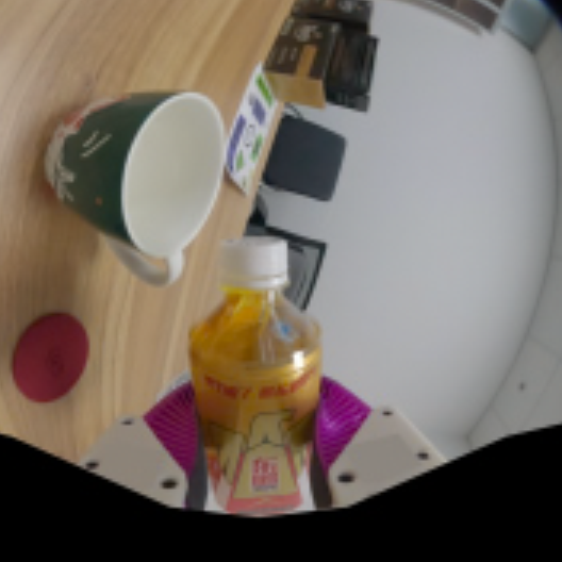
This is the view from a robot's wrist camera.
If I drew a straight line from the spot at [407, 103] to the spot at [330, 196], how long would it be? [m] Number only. 0.87
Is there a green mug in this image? yes
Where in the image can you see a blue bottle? not in frame
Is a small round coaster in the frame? yes
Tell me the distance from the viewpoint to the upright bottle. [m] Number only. 0.09
